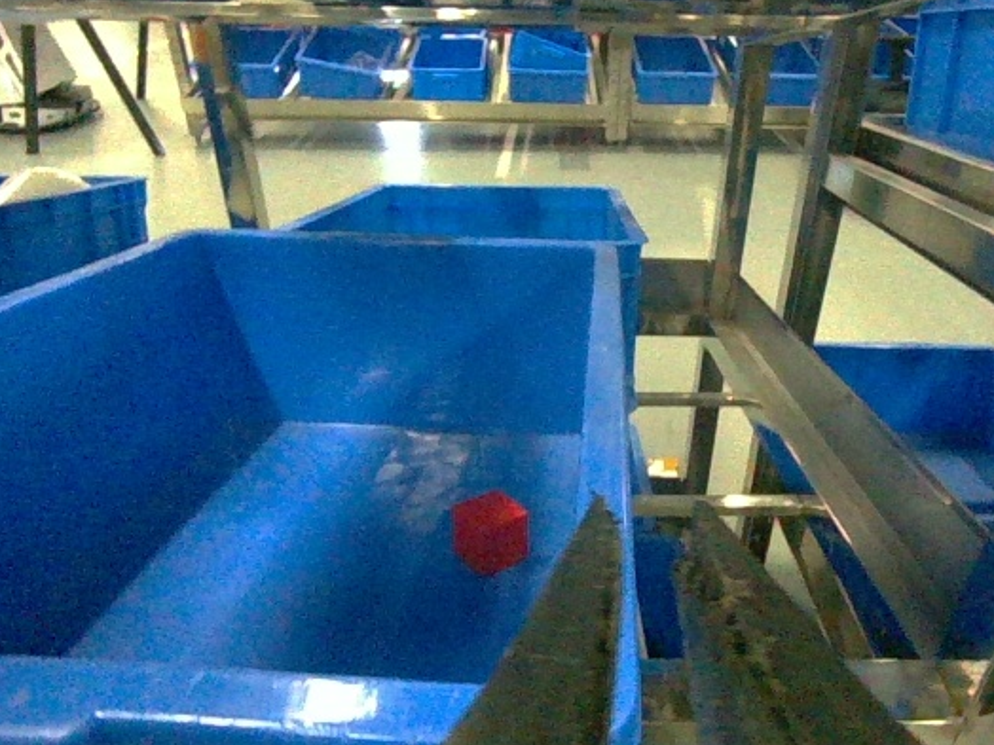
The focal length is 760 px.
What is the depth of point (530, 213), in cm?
106.0
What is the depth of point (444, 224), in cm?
105.4
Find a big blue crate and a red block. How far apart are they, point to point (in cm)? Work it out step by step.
Big blue crate: pixel (226, 431), depth ~ 65.1 cm
Red block: pixel (492, 543), depth ~ 47.7 cm
Difference across the image ~ 25.6 cm
Depth difference = 65.1 - 47.7 = 17.4 cm
Straight-line distance = sqrt(difference across the image**2 + depth difference**2) = sqrt(25.6**2 + 17.4**2) = 31.0 cm
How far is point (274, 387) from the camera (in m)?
0.661
